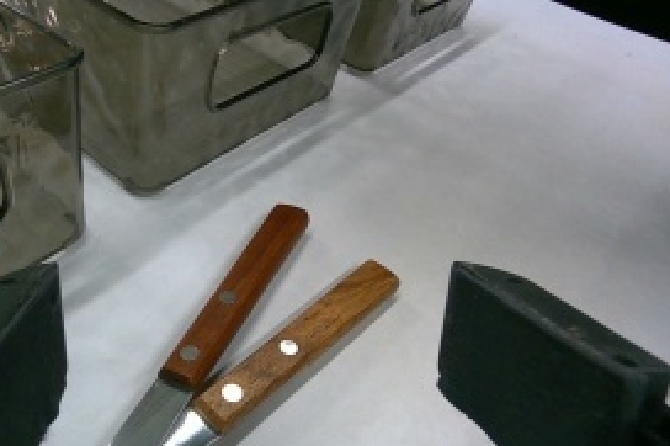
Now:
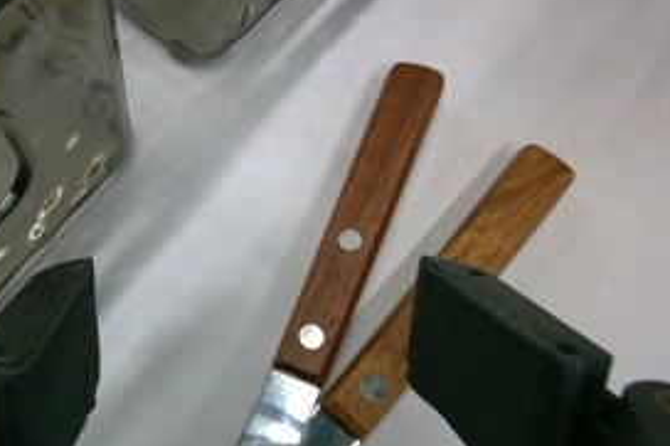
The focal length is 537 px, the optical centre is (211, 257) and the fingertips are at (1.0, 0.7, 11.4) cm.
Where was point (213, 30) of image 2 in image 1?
[153, 175]
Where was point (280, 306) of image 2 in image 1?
[174, 345]
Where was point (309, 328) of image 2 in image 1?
[189, 347]
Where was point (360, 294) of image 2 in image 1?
[234, 334]
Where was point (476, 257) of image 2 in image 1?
[321, 319]
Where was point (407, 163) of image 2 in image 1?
[276, 258]
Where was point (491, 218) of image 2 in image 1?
[335, 297]
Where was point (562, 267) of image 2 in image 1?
[396, 345]
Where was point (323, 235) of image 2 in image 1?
[211, 297]
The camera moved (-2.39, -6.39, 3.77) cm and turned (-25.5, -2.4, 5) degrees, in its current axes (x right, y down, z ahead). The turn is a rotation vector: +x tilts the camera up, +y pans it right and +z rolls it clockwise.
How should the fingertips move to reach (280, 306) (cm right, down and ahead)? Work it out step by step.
Match in image 1: (174, 345)
Lens distortion: small
Corrected for the turn = (174, 345) rotated by (25.5, 2.4, -5) degrees = (193, 103)
Shift in y = 103 - 306 = -203 px
Pixels from centre = 103 - 257 = -154 px
Depth = (focal length * move down - pixels from centre * move ahead) / shift = (537 * (-6.39) - (-154) * 3.77) / (-203) = (-3431.43 - (-580.58)) / (-203) = -2850.85 / (-203) = 14.0 cm
Right of the camera = (x - centre x) * depth / focal length = (280 - 211) * 14.0 / 537 = 1.8 cm
Down from the camera = (y - centre y) * depth / focal length = (306 - 257) * 14.0 / 537 = 1.3 cm
From the fingertips = (right, down, depth) - fingertips = (1.8, 1.3, 14.0) - (1.0, 0.7, 11.4) = (0.8, 0.6, 2.6) cm
Between the fingers? no
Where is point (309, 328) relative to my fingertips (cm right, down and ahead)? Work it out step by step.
Match in image 1: (189, 347)
Lens distortion: small
Corrected for the turn = (189, 347) rotated by (25.5, 2.4, -5) degrees = (209, 104)
Shift in y = 104 - 328 = -224 px
Pixels from centre = 104 - 257 = -153 px
Depth = (focal length * move down - pixels from centre * move ahead) / shift = (537 * (-6.39) - (-153) * 3.77) / (-224) = (-3431.43 - (-576.81)) / (-224) = -2854.62 / (-224) = 12.7 cm
Right of the camera = (x - centre x) * depth / focal length = (309 - 211) * 12.7 / 537 = 2.3 cm
Down from the camera = (y - centre y) * depth / focal length = (328 - 257) * 12.7 / 537 = 1.7 cm
From the fingertips = (right, down, depth) - fingertips = (2.3, 1.7, 12.7) - (1.0, 0.7, 11.4) = (1.3, 1.0, 1.3) cm
Between the fingers? maybe
